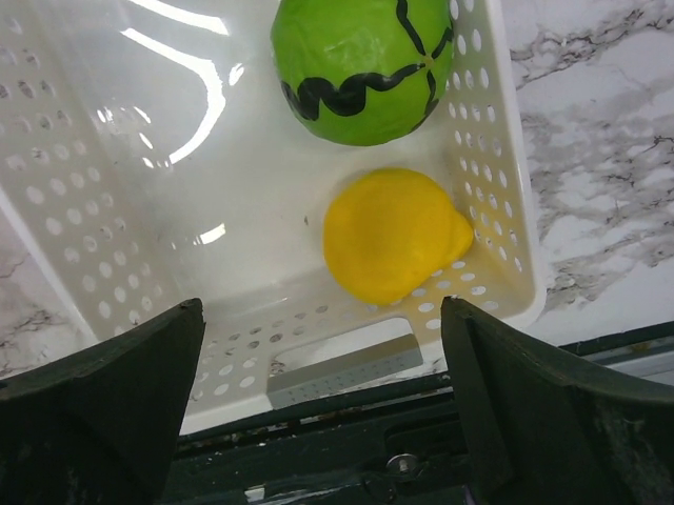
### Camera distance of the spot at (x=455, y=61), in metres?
roughly 0.191 metres

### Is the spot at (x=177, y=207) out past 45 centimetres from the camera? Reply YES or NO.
NO

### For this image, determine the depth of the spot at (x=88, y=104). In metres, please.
roughly 0.226 metres

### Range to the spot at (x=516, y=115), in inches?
roughly 6.4 inches

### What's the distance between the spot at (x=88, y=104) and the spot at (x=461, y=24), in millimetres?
roughly 198 millimetres

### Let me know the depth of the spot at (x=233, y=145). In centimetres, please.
roughly 23.9 centimetres

